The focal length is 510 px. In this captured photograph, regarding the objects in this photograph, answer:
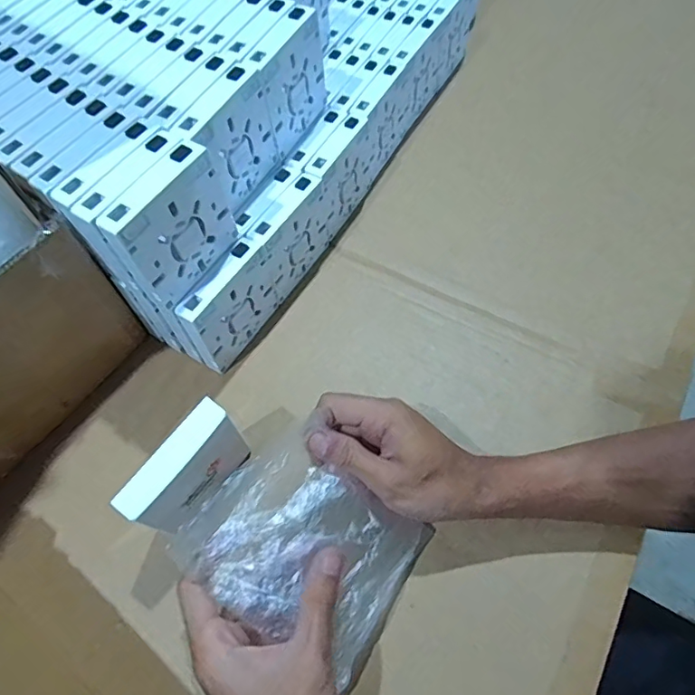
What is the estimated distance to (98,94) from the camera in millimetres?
365

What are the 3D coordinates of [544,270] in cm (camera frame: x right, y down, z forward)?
(19.0, -7.5, 48.8)

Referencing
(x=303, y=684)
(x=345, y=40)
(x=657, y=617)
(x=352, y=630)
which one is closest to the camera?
(x=303, y=684)

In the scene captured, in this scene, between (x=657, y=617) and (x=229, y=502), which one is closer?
(x=229, y=502)

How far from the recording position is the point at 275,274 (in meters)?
0.447

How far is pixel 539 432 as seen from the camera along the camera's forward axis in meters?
0.407

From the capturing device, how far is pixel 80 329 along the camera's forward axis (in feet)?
1.298

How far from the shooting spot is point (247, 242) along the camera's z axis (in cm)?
40.6

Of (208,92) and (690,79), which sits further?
(690,79)

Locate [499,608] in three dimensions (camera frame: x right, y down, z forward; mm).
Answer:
(105, 180, 348)

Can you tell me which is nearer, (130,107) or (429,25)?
(130,107)

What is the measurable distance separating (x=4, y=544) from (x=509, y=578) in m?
0.374

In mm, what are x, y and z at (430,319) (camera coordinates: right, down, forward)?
(77, -26, 470)

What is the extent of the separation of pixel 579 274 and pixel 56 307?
45.0 cm

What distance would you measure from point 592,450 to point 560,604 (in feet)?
0.352

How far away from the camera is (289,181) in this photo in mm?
440

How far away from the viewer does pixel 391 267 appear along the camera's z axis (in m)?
0.502

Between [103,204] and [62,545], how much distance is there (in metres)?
0.253

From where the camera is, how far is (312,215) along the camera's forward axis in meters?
0.454

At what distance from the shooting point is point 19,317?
344mm

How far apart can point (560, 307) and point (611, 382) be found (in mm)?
82

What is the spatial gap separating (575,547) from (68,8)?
1.919ft

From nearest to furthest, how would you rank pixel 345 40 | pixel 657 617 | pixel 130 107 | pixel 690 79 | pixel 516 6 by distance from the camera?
pixel 130 107, pixel 657 617, pixel 345 40, pixel 690 79, pixel 516 6
